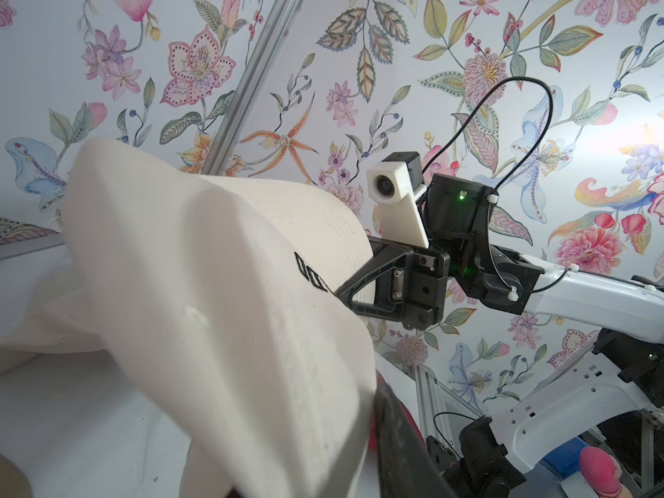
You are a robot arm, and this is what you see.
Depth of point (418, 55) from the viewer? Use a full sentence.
The camera depth at point (418, 55) is 603 mm.
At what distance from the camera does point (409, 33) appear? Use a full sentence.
The estimated depth of point (409, 33) from the camera is 596 mm.
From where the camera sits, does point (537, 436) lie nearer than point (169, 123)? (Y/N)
Y
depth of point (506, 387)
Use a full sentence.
From where the picture was taken, point (506, 387) is about 757 mm away.
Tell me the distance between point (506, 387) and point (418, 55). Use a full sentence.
Measured in 3D, the distance from point (506, 387) to point (418, 55) is 822 mm.
